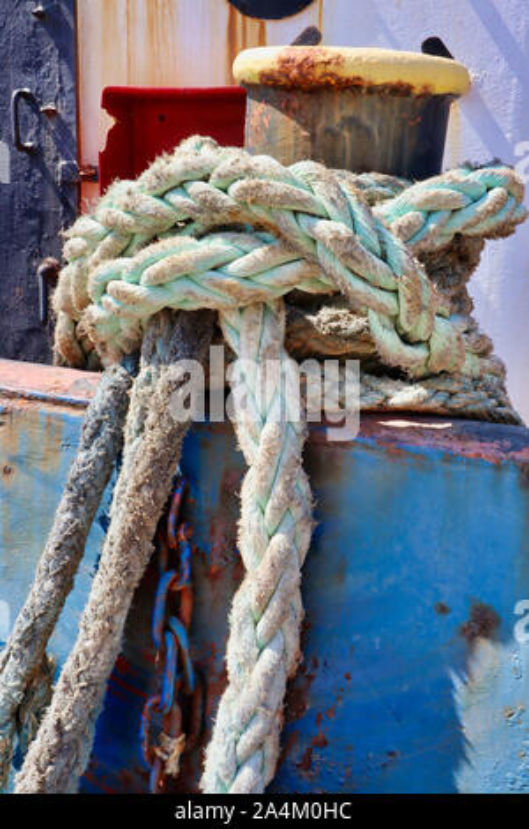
<question>In the actual world, the hanging rope strand near (117, 556) is how far from the braided rope near (247, 297)?</question>
<answer>0.37 m.</answer>
<question>what is distance of the braided rope near (247, 297) to the camera</question>
<answer>1.86 m.</answer>
<question>depth of pixel (473, 209)</question>
<answer>1.97 m.</answer>
